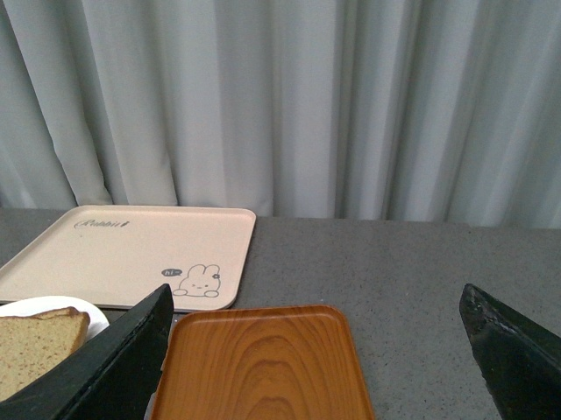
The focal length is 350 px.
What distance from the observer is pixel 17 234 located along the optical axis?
2.116 feet

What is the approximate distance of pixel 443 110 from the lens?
58.1 cm

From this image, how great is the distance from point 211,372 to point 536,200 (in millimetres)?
657

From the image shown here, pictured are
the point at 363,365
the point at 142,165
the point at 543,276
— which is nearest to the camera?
the point at 363,365

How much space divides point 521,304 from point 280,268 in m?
0.344

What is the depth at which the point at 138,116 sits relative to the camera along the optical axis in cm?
58.4

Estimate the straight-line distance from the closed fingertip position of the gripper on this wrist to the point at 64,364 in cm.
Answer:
6.0

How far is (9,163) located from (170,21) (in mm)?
424

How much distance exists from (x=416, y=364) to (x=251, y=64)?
0.481m

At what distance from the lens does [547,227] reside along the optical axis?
663 millimetres

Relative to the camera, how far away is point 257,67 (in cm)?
55.3

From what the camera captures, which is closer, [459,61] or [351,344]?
[351,344]

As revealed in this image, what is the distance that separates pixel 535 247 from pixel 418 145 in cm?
26.3

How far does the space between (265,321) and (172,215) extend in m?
0.337

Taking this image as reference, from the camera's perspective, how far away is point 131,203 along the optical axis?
693 millimetres

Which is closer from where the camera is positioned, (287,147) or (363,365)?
(363,365)

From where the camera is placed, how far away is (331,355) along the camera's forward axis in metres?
0.407

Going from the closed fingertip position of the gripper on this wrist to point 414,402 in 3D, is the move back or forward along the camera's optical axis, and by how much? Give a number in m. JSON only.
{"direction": "forward", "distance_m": 0.260}

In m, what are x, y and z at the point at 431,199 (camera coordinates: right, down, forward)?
(0.285, -0.027, 0.658)

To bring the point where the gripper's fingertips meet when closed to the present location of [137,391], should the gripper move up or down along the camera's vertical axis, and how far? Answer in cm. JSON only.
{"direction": "down", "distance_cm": 1.8}

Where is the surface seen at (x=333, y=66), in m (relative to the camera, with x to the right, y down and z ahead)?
(0.082, -0.231, 0.545)

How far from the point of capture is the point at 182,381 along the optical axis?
1.254 ft

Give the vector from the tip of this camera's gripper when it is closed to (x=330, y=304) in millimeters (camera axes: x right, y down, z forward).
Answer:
(61, 103, 381)

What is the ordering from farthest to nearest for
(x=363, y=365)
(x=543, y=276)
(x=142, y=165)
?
(x=142, y=165), (x=543, y=276), (x=363, y=365)

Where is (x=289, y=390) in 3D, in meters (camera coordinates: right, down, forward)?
(0.009, 0.189, 0.370)

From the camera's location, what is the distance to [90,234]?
636 mm

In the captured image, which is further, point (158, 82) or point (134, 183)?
point (134, 183)
